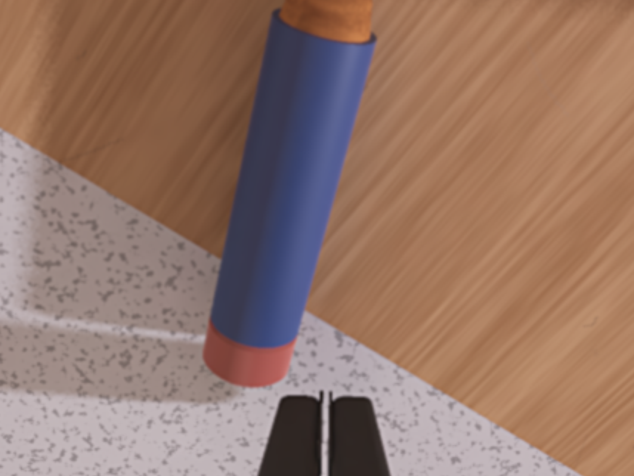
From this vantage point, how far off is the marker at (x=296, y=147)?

The marker at (x=296, y=147) is at a depth of 11.9 centimetres.

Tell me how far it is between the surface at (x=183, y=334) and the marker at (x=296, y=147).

The 3D distance between the surface at (x=183, y=334) and the marker at (x=296, y=147) comes to 5.0 centimetres.

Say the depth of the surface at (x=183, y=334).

The surface at (x=183, y=334) appears at a camera distance of 15.2 centimetres.

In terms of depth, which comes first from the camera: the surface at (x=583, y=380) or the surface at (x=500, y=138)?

Of the surface at (x=583, y=380) and the surface at (x=500, y=138), the shallower in depth is the surface at (x=500, y=138).

